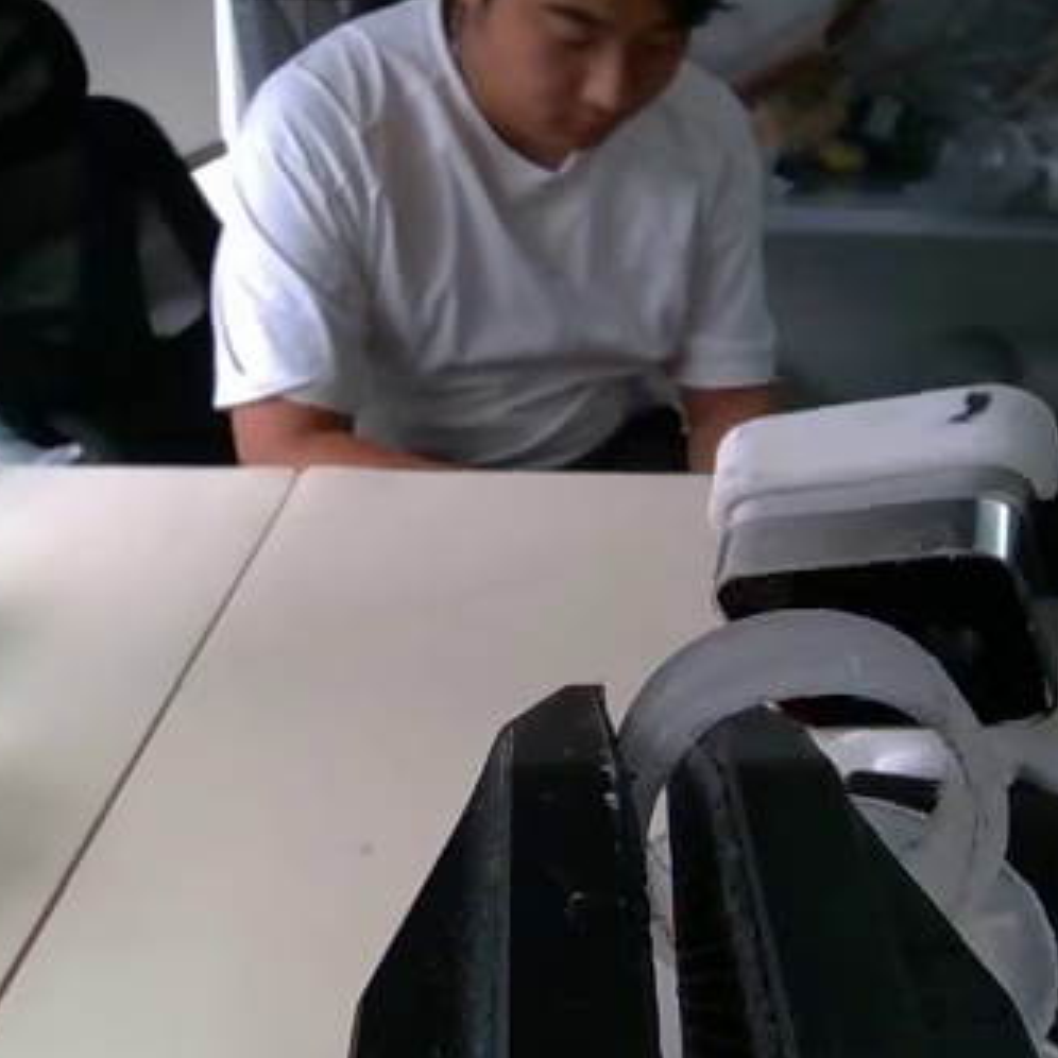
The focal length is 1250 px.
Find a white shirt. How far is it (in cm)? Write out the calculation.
Pixel: (498, 234)
Opposite edges: (233, 173), (762, 304)
Size in pixels = √((762 − 233)² + (304 − 173)²) = 545 px
Physical size ≈ 46.6 cm
Distance from the camera = focal length × physical size ÷ size in pixels = 1250 × 46.6 ÷ 545 = 106.9 cm
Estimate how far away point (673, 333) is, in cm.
109.4
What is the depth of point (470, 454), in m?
1.10
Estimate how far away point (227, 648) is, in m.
0.57
